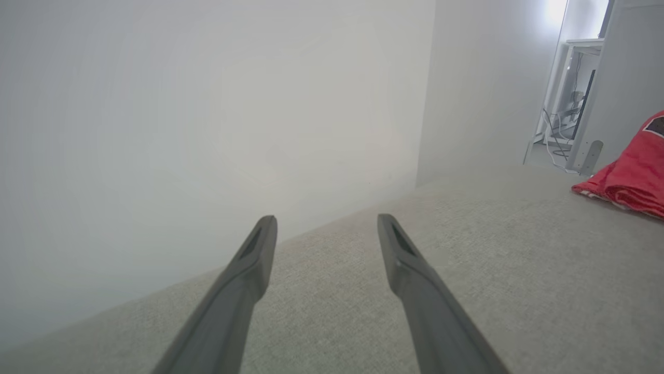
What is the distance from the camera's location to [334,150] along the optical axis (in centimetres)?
47.4

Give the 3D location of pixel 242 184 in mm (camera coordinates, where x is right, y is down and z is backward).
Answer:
(-136, 12, -391)

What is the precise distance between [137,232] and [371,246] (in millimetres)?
303

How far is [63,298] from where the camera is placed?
11.64 inches

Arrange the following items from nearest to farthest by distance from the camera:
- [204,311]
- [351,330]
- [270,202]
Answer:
[204,311] < [351,330] < [270,202]

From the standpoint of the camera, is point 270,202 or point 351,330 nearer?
point 351,330

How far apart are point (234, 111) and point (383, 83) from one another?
27.5cm

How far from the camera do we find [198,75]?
314 millimetres

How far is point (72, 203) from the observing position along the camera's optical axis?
271 mm

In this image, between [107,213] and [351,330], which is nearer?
[351,330]

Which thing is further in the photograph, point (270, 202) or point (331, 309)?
point (270, 202)

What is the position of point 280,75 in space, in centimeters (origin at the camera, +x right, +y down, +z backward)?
(-7.3, -14.8, -37.1)

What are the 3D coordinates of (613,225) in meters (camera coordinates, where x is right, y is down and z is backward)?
(0.302, 0.052, -0.255)

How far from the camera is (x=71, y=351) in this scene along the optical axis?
0.557 feet

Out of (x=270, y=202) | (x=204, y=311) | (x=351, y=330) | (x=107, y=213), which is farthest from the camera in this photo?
(x=270, y=202)

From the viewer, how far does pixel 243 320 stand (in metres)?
0.07

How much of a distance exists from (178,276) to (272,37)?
0.37 meters

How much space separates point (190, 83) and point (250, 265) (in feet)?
1.03

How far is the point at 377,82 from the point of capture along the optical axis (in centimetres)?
46.9

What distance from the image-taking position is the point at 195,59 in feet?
1.00

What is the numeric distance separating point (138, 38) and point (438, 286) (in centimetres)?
34.9

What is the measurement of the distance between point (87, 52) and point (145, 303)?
0.809ft

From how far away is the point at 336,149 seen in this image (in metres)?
0.48
